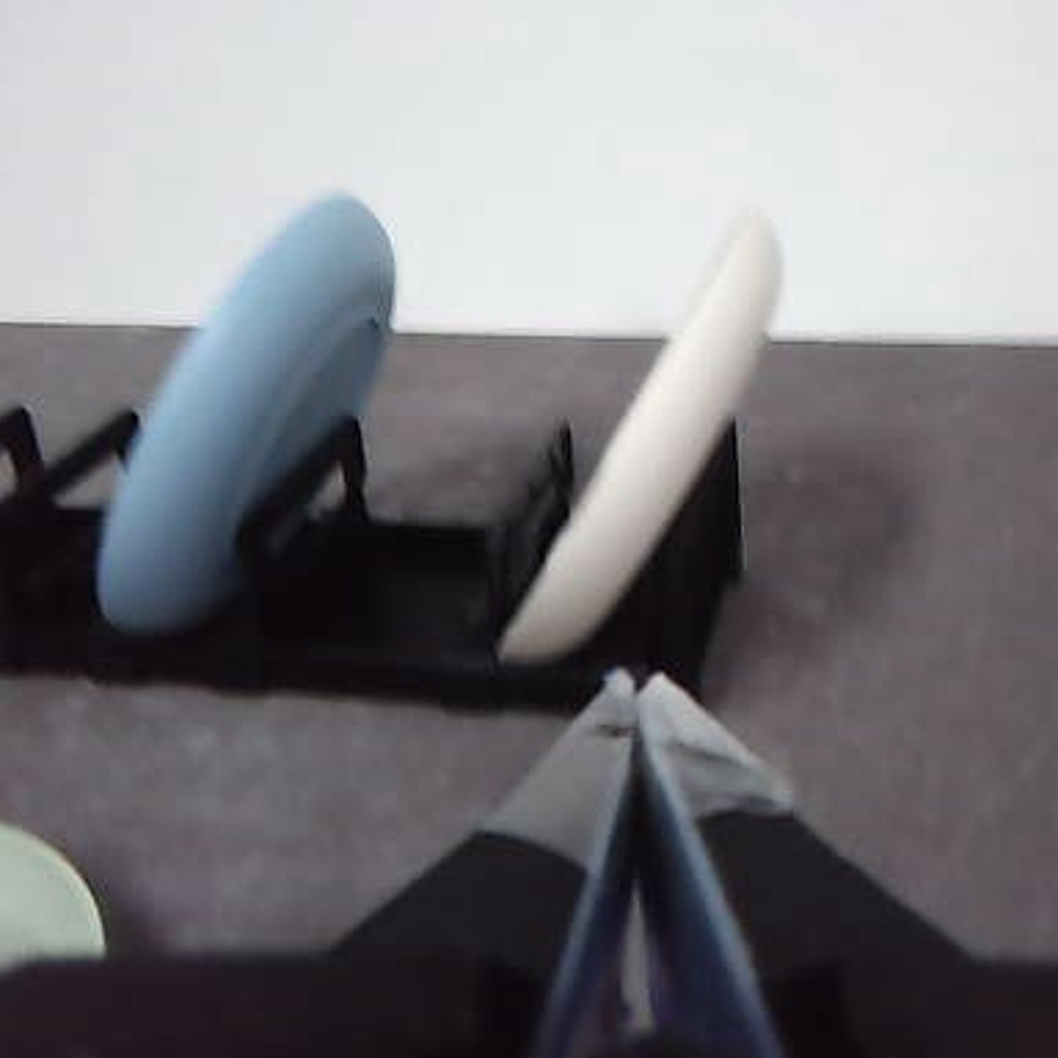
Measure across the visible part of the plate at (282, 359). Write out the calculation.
Real size: about 18.1 cm
Edge pixels: (105, 615), (380, 225)
Size in the image = sqrt((380 - 105)^2 + (615 - 225)^2) = 477 px
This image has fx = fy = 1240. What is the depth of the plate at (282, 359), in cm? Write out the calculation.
Distance from the camera = focal length * real size / size in the image = 1240 * 18.1 / 477 = 47.1 cm
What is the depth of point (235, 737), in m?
0.48
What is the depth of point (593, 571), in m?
0.41
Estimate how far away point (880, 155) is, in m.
0.76
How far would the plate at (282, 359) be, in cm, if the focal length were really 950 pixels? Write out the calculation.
Distance from the camera = focal length * real size / size in the image = 950 * 18.1 / 477 = 36.0 cm
